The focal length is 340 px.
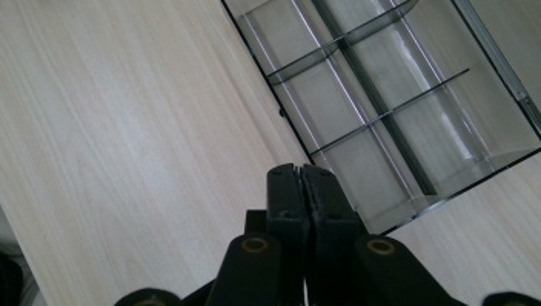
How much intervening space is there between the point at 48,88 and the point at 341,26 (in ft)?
0.75

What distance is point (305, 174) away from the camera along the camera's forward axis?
10.8 centimetres

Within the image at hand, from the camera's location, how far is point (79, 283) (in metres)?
0.24

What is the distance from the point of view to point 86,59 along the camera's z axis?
258mm

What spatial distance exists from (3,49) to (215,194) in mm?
206

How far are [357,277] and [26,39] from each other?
0.31m

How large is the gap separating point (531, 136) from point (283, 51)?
0.597 ft

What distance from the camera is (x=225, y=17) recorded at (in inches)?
10.15

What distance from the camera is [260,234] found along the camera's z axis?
7.5 centimetres

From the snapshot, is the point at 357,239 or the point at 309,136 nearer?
the point at 357,239

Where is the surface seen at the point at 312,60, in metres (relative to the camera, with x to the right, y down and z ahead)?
(0.031, -0.068, 0.250)

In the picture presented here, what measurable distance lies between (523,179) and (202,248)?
9.10 inches

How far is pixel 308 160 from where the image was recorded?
24.2 centimetres

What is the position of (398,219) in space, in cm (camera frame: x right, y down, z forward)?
(8.7, 4.5, 22.6)

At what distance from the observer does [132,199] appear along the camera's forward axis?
0.799 ft

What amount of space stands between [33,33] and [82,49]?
0.144 feet

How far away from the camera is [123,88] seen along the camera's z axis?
0.836 feet

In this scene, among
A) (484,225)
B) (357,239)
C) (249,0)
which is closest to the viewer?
(357,239)

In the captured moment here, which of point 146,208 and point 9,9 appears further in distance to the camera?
point 9,9

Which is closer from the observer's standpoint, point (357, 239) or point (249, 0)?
point (357, 239)

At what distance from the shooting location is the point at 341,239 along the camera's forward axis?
0.243ft

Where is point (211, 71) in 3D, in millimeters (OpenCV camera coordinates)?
(-45, -61, 253)

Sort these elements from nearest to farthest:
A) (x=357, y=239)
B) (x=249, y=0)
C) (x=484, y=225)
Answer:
(x=357, y=239), (x=484, y=225), (x=249, y=0)
